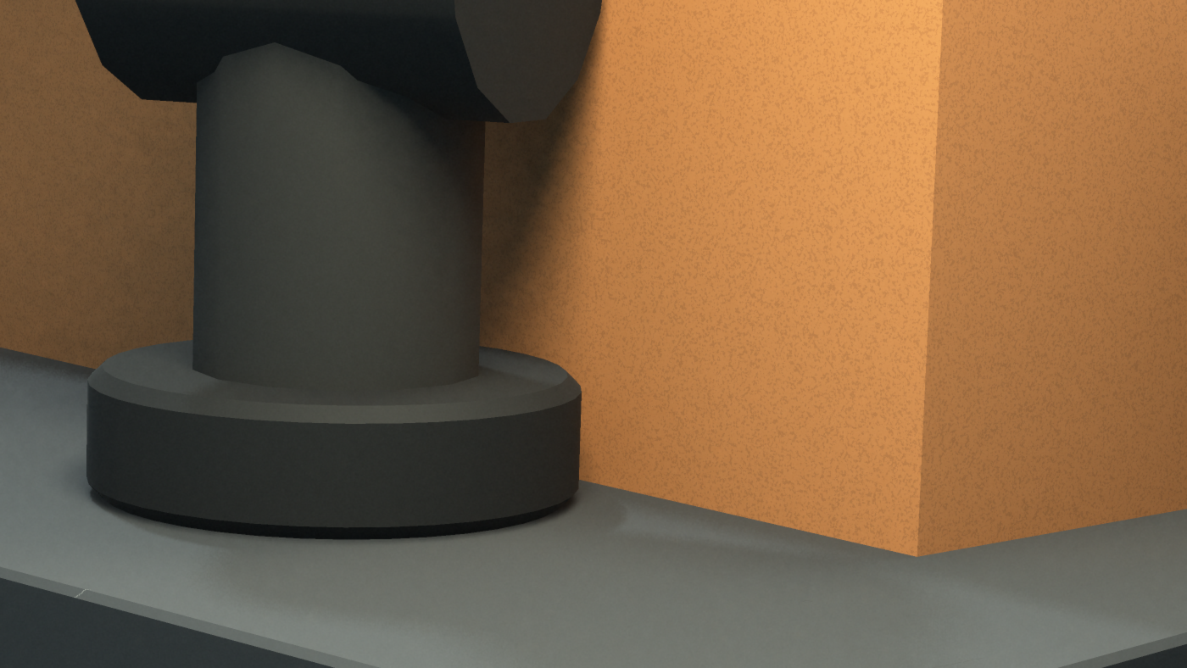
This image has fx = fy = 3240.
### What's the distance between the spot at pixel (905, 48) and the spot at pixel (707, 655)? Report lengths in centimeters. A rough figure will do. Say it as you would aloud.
Nineteen centimetres.

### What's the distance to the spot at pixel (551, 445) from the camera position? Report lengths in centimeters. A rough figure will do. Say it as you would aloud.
Eighty-seven centimetres.

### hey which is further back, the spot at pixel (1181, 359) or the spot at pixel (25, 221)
The spot at pixel (25, 221).

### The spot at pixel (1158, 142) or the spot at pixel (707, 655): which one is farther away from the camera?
The spot at pixel (1158, 142).

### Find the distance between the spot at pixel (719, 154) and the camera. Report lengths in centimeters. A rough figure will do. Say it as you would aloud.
Eighty-eight centimetres.

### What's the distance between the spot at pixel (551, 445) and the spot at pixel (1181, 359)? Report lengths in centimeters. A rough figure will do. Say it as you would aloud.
Eighteen centimetres.

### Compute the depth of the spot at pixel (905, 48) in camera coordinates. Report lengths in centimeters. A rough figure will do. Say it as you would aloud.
Eighty-three centimetres.

